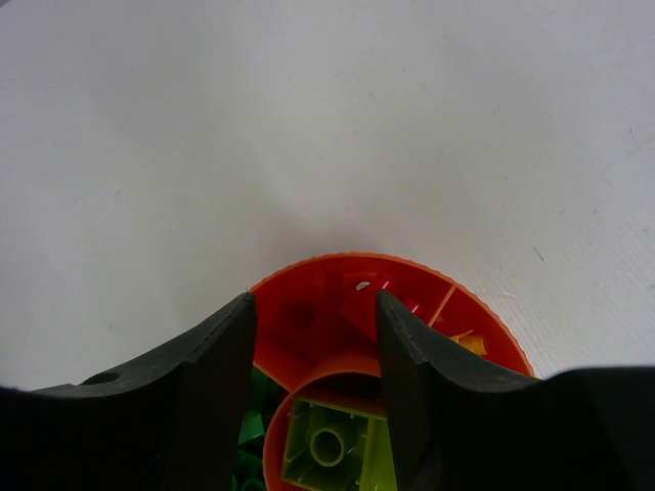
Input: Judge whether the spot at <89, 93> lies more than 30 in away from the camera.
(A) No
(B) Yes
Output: A
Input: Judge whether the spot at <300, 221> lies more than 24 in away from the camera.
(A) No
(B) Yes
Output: A
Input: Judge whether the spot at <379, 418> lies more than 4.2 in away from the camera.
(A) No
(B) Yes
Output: B
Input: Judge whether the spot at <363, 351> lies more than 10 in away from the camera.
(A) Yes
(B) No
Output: B
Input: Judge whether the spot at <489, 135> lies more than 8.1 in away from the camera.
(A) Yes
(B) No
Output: A
